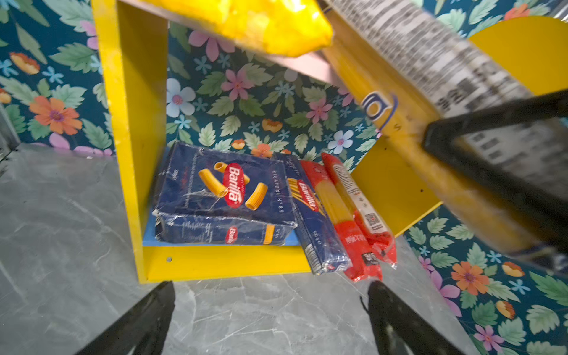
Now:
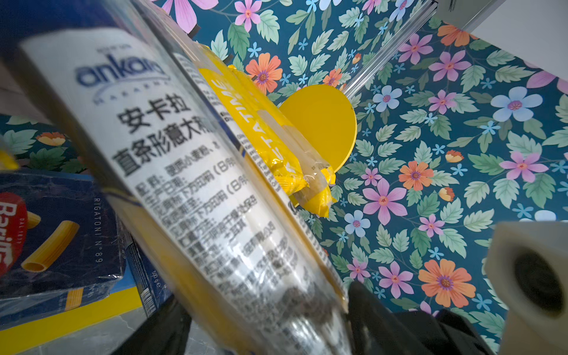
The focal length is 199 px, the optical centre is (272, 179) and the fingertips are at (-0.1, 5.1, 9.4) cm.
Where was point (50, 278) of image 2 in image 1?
[259, 214]
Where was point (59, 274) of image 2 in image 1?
[263, 213]
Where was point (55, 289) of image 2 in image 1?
[263, 221]
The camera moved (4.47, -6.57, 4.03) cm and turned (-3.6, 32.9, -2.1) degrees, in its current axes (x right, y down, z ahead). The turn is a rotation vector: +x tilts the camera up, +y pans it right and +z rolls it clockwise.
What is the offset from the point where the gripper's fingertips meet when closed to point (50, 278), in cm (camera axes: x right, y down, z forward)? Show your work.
Same point in image 1: (259, 214)
Lens distortion: small
With the camera's turn undone = (259, 214) rotated by (3.6, -32.9, 2.1) degrees = (123, 205)
Parallax in x = 123 − 50 = 73 px
Pixels from centre = 123 − 272 = -149 px
Depth = (focal length × move right − pixels from centre × move ahead) / parallax = (199 × 4.47 − (-149) × 4.03) / 73 = (889.53 − (-600.47)) / 73 = 1490 / 73 = 20.4 cm
Right of the camera ≈ -23.0 cm
Down from the camera ≈ 9.6 cm
Offset = (right, down, depth) − fingertips = (-23.0, 9.6, 20.4) − (-0.1, 5.1, 9.4) = (-22.9, 4.5, 11.0) cm
Would closing now pinch that exact spot? no
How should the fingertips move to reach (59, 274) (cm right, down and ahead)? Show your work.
Same point in image 1: (263, 213)
Lens distortion: small
With the camera's turn undone = (263, 213) rotated by (3.6, -32.9, 2.1) degrees = (129, 203)
Parallax in y = 203 − 274 = -71 px
Pixels from centre = 203 − 179 = 24 px
Depth = (focal length × move down − pixels from centre × move ahead) / parallax = (199 × (-6.57) − 24 × 4.03) / (-71) = (-1307.43 − 96.72) / (-71) = -1404.15 / (-71) = 19.8 cm
Right of the camera ≈ -21.4 cm
Down from the camera ≈ 9.0 cm
Offset = (right, down, depth) − fingertips = (-21.4, 9.0, 19.8) − (-0.1, 5.1, 9.4) = (-21.3, 3.9, 10.4) cm
Would closing now pinch that exact spot? no
